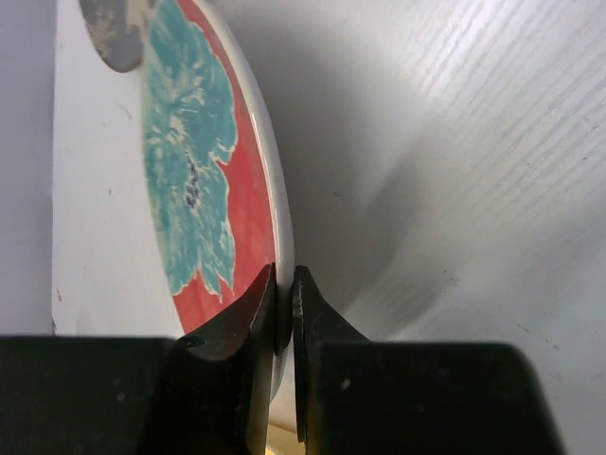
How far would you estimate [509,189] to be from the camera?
12.3 centimetres

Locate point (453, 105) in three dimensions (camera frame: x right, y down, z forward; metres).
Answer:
(0.053, -0.045, 0.131)

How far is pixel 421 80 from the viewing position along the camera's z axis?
138 millimetres

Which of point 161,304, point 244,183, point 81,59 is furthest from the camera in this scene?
point 81,59

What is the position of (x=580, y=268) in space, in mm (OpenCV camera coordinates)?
(85, 11, 112)

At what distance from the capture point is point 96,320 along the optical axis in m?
0.56

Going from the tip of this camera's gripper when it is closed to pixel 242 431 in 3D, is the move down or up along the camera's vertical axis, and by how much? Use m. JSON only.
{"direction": "down", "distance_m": 0.024}

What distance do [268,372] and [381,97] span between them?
4.47 inches

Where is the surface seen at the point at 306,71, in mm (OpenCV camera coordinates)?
(1, -77, 177)

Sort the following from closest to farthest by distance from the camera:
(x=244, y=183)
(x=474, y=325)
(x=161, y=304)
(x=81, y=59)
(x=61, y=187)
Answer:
(x=474, y=325)
(x=244, y=183)
(x=161, y=304)
(x=81, y=59)
(x=61, y=187)

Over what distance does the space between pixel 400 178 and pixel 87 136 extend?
42.7 cm

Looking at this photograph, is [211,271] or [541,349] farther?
[211,271]

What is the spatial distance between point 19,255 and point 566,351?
915 millimetres

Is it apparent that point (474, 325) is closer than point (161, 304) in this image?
Yes

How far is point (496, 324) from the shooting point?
0.13 m

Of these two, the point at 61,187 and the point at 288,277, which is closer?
the point at 288,277

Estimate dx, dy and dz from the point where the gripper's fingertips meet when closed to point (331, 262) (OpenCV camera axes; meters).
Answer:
(0.021, -0.002, 0.037)

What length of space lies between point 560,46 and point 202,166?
0.17 metres

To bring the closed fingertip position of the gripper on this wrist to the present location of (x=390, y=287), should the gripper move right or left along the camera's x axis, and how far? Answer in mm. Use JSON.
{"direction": "right", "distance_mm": 45}

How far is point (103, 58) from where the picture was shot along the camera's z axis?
30.3 cm

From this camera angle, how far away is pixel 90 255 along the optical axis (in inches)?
20.56

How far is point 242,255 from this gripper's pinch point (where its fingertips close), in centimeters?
5.5

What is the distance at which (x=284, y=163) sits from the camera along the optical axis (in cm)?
19.9

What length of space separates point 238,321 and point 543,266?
0.325 ft

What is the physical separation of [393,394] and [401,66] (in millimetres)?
140

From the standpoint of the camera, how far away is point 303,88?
7.08 inches

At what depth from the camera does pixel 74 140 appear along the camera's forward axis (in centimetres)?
48.8
